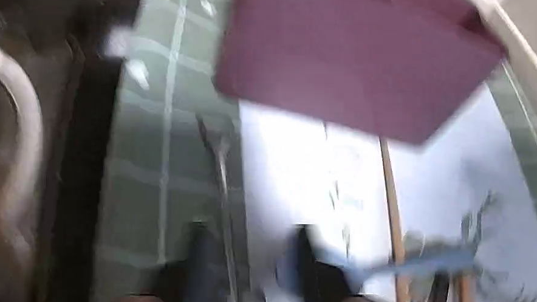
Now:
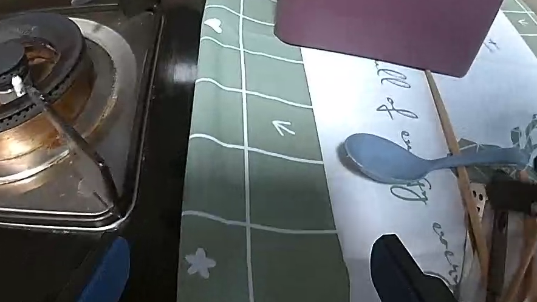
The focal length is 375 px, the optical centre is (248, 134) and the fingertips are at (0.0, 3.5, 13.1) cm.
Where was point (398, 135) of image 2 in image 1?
[338, 230]
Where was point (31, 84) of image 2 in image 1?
out of view
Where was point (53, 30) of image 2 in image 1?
out of view
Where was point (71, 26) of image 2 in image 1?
out of view
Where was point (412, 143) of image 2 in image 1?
[352, 241]
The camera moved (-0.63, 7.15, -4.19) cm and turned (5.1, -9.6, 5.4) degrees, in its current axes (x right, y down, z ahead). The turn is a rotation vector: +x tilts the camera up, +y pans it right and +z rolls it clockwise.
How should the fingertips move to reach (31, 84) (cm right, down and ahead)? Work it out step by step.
In image 1: out of view, so can't triangulate
Depth by eye ≈ 20.6 cm
Right of the camera ≈ -13.7 cm
Down from the camera ≈ -3.1 cm
From the fingertips = (right, down, depth) - fingertips = (-13.7, -3.1, 20.6) - (0.0, 3.5, 13.1) = (-13.7, -6.6, 7.5) cm
If I closed now, would that point be between the fingertips? no
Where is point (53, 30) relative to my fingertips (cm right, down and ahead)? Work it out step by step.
In image 1: out of view, so can't triangulate
Depth by eye ≈ 23.2 cm
Right of the camera ≈ -13.8 cm
Down from the camera ≈ -7.4 cm
From the fingertips = (right, down, depth) - fingertips = (-13.8, -7.4, 23.2) - (0.0, 3.5, 13.1) = (-13.8, -10.9, 10.1) cm
If I closed now, would that point be between the fingertips? no
